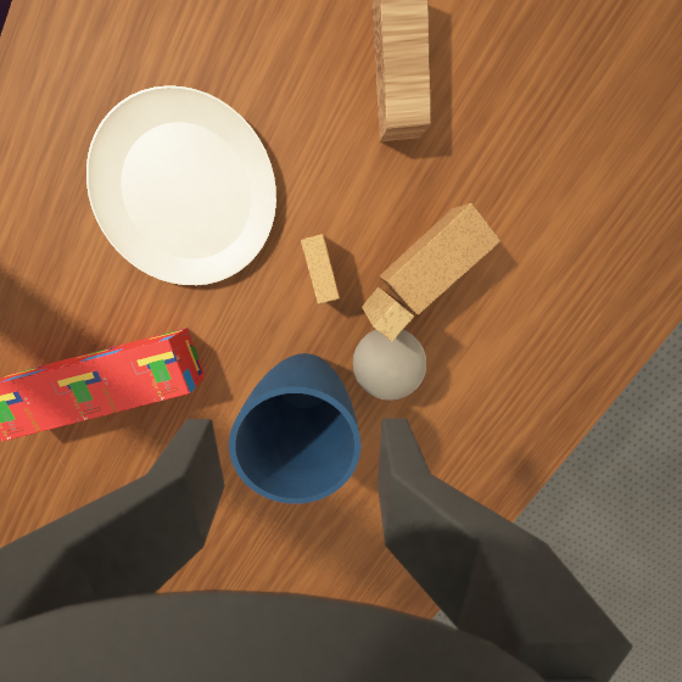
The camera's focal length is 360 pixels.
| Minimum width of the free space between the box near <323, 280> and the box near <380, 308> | 2.6 centimetres |
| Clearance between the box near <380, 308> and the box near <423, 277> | 0.4 centimetres |
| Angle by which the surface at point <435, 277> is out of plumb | 90 deg |
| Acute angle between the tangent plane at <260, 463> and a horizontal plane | 88 deg |
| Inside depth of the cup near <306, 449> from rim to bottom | 11.9 centimetres |
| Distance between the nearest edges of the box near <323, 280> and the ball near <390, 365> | 4.2 centimetres |
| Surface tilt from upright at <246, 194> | 87 deg |
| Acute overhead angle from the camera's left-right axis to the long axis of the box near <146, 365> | 14 deg |
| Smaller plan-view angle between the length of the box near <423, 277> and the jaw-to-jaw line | 43 deg |
